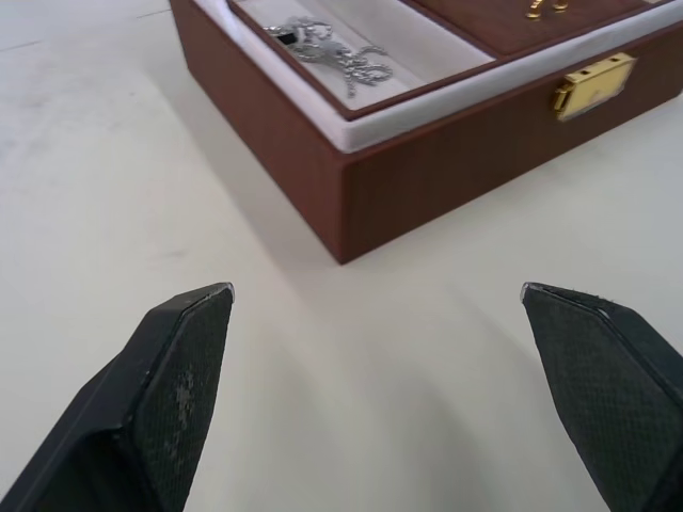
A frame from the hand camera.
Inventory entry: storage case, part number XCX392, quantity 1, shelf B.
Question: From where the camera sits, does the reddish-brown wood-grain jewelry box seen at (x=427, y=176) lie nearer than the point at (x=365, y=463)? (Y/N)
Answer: N

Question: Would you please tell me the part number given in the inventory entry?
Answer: The part number is XCX392.

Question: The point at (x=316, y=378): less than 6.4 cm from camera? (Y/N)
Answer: N

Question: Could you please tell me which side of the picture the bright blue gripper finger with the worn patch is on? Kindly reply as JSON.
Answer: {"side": "left", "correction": "The gripper finger with the worn patch is black, not bright blue."}

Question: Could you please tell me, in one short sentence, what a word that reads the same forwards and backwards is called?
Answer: It is called a palindrome.

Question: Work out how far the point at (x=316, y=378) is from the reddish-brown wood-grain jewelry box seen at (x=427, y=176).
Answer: 7.7 cm

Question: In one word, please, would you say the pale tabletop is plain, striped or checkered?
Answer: Plain

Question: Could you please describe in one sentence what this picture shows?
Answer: A brown box with a pale lining and a gold-coloured clasp sits on a whitish surface, with silvery jewelry-like items inside it and two dark gripper fingers in the foreground.

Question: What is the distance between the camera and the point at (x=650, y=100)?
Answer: 21.0 cm

